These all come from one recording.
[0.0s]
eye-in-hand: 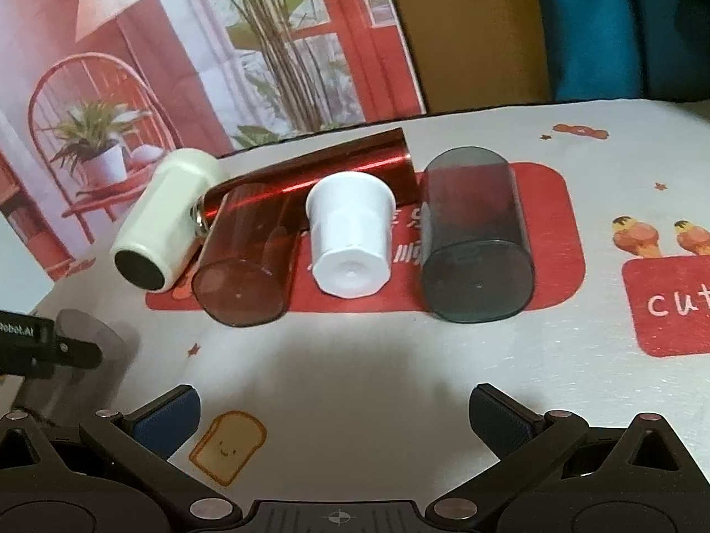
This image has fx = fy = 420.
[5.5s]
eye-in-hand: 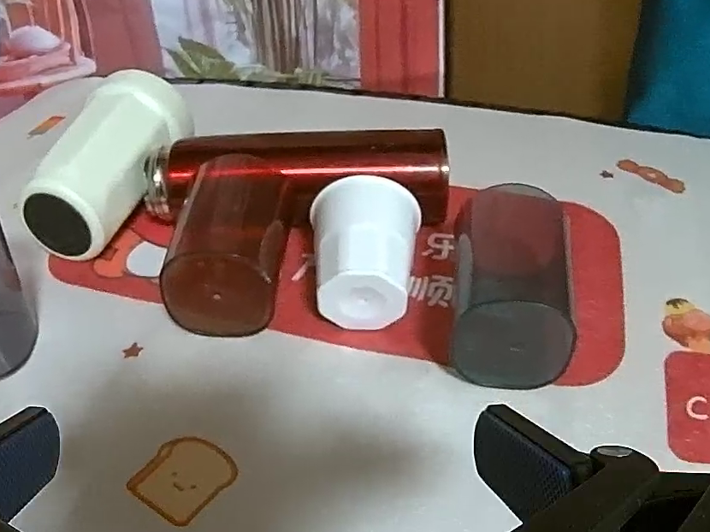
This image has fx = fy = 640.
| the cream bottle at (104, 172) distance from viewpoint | 15.9 inches |
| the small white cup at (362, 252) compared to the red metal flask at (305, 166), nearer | the small white cup |
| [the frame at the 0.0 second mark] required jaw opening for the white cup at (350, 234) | 2.1 inches |
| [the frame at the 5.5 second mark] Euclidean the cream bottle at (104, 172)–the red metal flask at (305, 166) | 5.1 inches |
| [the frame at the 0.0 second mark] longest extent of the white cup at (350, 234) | 3.4 inches |
